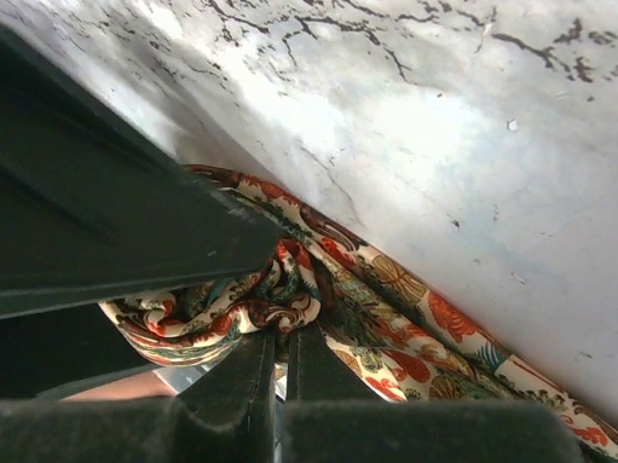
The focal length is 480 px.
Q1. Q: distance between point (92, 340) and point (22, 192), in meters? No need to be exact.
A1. approx. 0.06 meters

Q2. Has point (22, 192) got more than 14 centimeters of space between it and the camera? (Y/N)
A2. N

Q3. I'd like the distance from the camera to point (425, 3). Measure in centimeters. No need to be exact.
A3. approx. 7 centimeters

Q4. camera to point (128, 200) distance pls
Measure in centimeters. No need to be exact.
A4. approx. 12 centimeters

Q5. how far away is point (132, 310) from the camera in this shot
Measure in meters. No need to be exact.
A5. approx. 0.12 meters

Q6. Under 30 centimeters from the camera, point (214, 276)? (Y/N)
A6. Y

